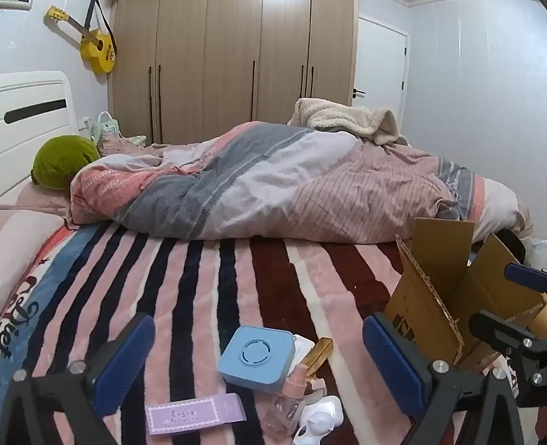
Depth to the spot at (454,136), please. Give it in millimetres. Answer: 1856 millimetres
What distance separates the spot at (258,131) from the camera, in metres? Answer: 0.725 metres
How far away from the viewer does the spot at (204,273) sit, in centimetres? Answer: 42.7 centimetres
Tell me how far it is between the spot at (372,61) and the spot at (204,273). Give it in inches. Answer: 119.2 inches
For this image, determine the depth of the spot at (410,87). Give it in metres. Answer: 2.389 metres
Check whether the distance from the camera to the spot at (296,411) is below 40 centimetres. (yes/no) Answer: Yes
